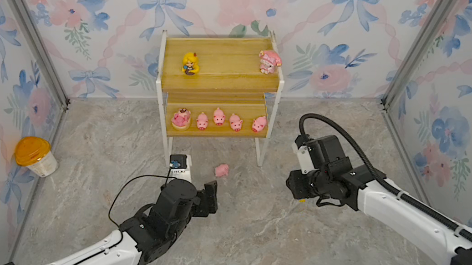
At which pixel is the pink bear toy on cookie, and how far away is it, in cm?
(180, 120), 92.4 cm
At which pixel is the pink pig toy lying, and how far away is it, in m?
(236, 123), 0.928 m
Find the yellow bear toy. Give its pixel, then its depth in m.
(190, 59), 0.787 m
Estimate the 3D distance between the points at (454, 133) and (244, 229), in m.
0.646
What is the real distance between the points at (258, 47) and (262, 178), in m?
0.390
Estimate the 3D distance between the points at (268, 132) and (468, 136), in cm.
52.2
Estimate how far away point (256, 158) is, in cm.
107.7
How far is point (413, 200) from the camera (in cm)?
53.2
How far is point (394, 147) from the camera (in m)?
1.125
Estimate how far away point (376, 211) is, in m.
0.569
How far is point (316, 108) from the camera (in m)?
1.217
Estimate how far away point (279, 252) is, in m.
0.892
